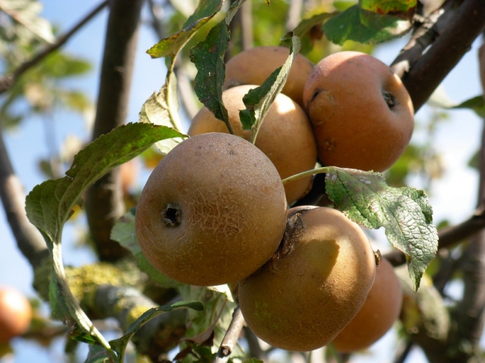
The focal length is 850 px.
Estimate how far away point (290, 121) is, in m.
0.42
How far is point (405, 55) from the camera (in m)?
0.50
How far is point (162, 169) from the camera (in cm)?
35.9
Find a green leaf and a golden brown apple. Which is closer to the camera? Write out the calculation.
Green leaf: at (87, 172), depth ≈ 40.3 cm
Golden brown apple: at (211, 211), depth ≈ 34.5 cm
Comparison: 34.5 < 40.3
Answer: golden brown apple
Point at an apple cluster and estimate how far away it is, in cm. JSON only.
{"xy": [256, 213], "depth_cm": 35.0}
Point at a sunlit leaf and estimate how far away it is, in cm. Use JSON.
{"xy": [388, 213], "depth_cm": 36.1}
